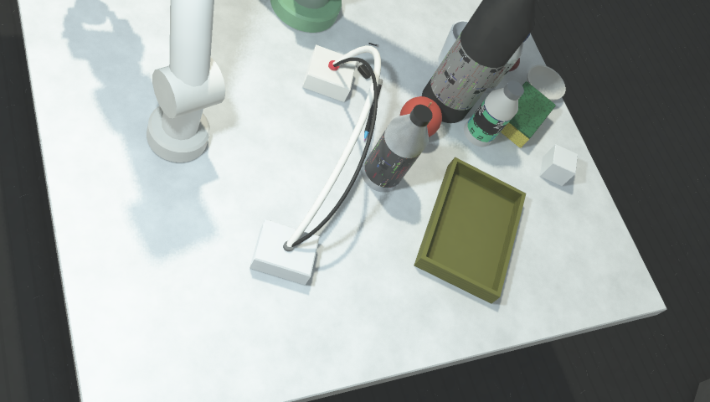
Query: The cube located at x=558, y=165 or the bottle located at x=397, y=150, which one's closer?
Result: Out of the bottle located at x=397, y=150 and the cube located at x=558, y=165, closest to the camera is the bottle.
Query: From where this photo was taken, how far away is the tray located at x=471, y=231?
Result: The camera is separated from the tray located at x=471, y=231 by 1.20 meters.
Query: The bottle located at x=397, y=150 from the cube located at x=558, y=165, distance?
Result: A straight line from the bottle located at x=397, y=150 to the cube located at x=558, y=165 would be 0.34 meters long.
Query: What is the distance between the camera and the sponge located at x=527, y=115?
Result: The sponge located at x=527, y=115 has a depth from the camera of 1.32 meters.
